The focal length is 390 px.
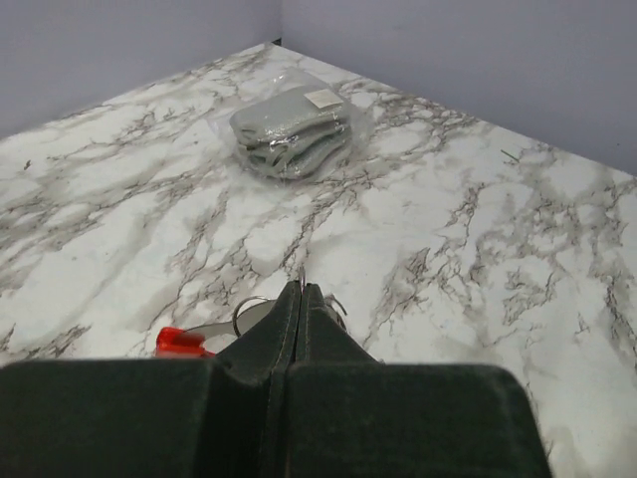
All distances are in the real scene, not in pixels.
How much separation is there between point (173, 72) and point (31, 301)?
0.45 metres

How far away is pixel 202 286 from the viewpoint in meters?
0.34

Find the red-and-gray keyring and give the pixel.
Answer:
(182, 342)

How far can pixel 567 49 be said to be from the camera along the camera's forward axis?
50.7cm

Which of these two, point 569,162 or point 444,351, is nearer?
point 444,351

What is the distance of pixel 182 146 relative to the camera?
0.49 meters

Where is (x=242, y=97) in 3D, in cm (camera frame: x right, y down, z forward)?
(-11.9, -22.1, 58.6)

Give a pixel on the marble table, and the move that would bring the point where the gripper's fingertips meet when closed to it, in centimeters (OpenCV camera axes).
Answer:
(478, 229), offset (17.2, -3.4, 26.2)

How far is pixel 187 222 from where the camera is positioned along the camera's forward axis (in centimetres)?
39.4

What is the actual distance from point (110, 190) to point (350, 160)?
278 millimetres

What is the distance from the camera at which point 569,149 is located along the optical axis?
568 mm

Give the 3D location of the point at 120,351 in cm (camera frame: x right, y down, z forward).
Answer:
(-15.2, 8.1, 29.3)

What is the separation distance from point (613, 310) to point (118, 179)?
515mm

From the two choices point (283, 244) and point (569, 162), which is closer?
point (283, 244)

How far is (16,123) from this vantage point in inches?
19.28

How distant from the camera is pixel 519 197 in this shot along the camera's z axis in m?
0.45

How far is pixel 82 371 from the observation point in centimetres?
3.3

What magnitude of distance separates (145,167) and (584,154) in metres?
0.60

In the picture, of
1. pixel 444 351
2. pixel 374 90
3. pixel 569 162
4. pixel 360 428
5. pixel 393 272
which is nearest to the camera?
pixel 360 428
